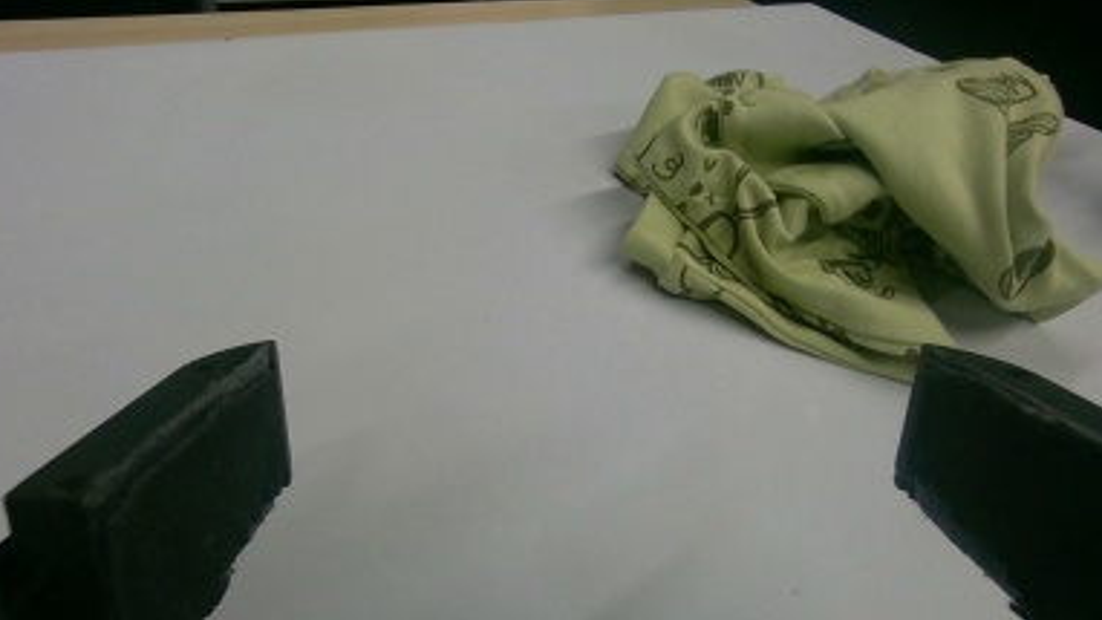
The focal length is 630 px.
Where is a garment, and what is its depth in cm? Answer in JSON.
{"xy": [852, 211], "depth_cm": 23.9}
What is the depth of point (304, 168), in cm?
27.0
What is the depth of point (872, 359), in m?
0.239
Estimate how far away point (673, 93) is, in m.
0.306
